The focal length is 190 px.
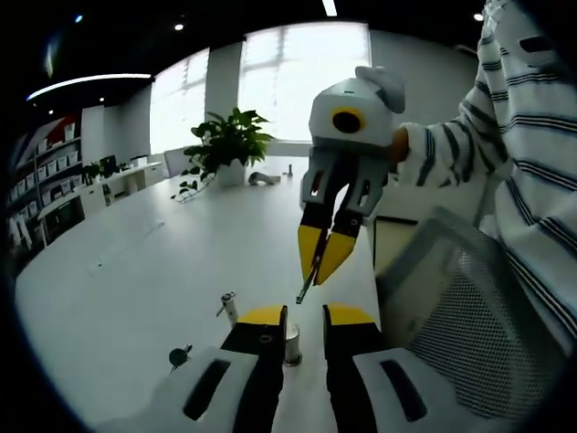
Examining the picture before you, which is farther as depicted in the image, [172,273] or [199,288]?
[172,273]

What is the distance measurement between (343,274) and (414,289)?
0.124 meters

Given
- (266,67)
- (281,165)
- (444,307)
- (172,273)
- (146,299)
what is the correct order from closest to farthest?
(444,307) → (146,299) → (172,273) → (281,165) → (266,67)

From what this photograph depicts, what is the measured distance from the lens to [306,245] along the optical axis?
160mm

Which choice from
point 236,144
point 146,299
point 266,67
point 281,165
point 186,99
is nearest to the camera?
point 146,299

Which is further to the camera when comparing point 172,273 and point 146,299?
point 172,273

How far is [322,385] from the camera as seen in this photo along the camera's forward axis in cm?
14.2

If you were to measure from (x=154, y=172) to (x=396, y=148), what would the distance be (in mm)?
3331

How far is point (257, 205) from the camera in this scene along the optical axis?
61.8 cm

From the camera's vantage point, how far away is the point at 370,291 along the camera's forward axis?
269mm

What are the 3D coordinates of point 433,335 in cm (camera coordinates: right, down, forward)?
(17.4, 14.6, 15.3)

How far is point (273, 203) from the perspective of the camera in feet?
2.097

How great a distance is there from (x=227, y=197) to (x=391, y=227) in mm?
2021

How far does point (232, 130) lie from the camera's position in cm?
76.8

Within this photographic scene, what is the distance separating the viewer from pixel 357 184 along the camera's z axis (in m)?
0.164

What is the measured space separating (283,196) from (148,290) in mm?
540

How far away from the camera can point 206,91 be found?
7.734 feet

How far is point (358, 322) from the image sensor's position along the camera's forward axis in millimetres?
83

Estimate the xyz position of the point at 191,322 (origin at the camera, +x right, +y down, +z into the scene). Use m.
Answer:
(-0.137, 0.143, 0.214)

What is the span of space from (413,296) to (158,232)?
1.940 ft

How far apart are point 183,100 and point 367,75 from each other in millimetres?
3735

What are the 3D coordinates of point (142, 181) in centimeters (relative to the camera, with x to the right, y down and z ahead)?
(-235.0, -57.2, 242.9)

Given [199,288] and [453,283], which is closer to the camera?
[453,283]
